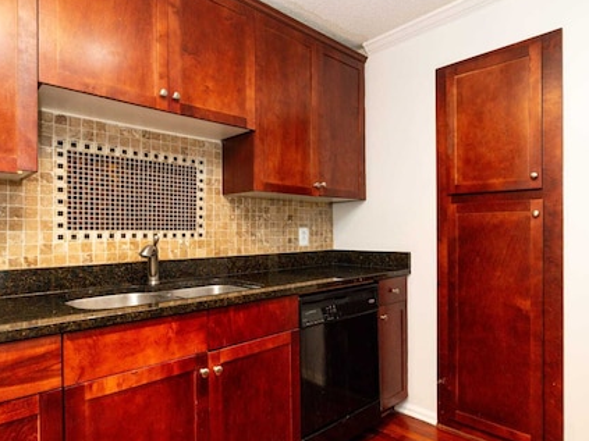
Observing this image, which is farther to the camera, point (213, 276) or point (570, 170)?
point (213, 276)

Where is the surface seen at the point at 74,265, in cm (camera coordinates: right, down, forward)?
(-94, 19, 172)

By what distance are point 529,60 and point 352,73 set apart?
1.02 metres

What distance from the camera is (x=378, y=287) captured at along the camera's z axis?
2163 millimetres

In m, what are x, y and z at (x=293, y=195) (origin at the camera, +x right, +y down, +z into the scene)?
(-0.01, -0.14, 2.26)

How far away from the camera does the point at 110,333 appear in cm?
122

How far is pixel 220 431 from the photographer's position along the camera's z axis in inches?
57.4

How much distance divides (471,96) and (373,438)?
76.6 inches

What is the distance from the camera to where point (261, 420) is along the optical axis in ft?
5.21

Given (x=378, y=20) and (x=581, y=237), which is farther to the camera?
(x=378, y=20)

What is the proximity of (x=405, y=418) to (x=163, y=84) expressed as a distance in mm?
2252

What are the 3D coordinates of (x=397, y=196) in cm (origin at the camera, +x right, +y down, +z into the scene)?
(65, -14, 248)

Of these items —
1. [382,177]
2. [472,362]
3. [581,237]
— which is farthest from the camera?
[382,177]

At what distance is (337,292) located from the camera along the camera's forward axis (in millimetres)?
1941

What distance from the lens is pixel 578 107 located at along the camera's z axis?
1.79 m

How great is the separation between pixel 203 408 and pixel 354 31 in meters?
2.24

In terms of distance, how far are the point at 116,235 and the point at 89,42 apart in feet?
2.65

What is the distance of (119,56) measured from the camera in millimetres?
1547

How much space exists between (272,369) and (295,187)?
988mm

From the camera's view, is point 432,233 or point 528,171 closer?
point 528,171

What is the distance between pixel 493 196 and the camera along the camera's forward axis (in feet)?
6.76

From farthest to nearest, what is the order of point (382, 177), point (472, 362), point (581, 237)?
point (382, 177) > point (472, 362) > point (581, 237)

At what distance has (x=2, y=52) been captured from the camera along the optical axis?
1300 mm
